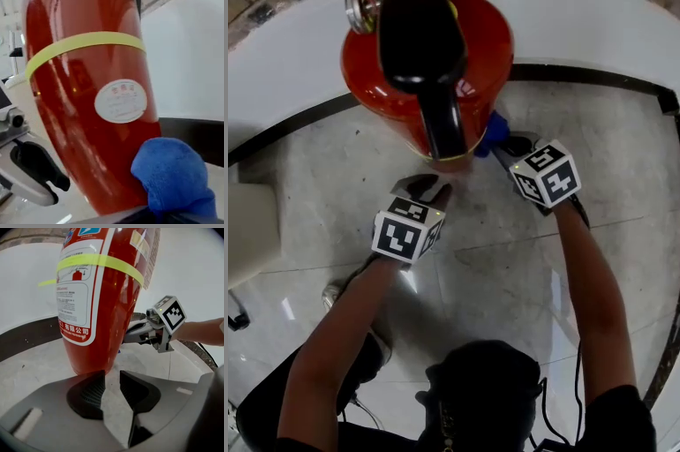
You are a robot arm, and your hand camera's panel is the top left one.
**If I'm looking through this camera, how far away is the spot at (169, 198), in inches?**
2.6 in.

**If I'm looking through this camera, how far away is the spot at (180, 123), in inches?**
8.6 in.

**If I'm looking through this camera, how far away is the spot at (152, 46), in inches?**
11.8 in.

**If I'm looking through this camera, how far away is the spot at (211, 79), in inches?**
6.4 in.

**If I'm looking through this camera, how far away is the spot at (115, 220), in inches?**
2.5 in.

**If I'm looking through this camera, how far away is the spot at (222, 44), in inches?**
5.6 in.

